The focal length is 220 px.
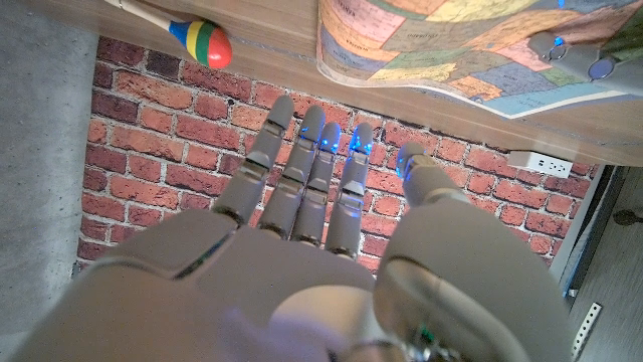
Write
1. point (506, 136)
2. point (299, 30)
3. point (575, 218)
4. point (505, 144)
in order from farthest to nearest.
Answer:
point (575, 218), point (505, 144), point (506, 136), point (299, 30)

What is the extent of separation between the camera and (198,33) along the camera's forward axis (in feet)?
1.08

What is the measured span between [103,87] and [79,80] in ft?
0.24

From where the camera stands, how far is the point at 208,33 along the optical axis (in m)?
0.33

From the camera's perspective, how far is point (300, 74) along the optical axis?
495 mm

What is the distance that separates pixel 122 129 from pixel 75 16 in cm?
24.5

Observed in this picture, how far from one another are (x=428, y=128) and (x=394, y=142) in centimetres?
11.4

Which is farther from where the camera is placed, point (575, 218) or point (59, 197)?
point (575, 218)

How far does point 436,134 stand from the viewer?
2.301 ft

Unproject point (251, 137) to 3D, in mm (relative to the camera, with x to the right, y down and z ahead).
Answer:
(-220, -142, 664)

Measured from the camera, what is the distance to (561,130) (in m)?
0.43

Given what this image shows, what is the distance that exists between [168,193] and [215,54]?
19.49 inches

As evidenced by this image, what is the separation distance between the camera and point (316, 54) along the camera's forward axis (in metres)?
0.34

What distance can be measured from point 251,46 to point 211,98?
1.012 feet

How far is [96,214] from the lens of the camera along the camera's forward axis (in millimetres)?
676

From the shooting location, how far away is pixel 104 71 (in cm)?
61.0

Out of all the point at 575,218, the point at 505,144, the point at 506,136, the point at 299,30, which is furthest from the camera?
the point at 575,218

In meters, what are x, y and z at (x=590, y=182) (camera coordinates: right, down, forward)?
(0.915, -0.021, 0.771)

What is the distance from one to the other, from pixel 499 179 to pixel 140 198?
1.15 m

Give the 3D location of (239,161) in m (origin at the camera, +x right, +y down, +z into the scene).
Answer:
(-0.258, -0.076, 0.670)

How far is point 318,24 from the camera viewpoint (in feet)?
0.88

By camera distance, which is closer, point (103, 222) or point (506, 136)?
point (506, 136)

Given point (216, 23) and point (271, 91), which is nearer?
point (216, 23)
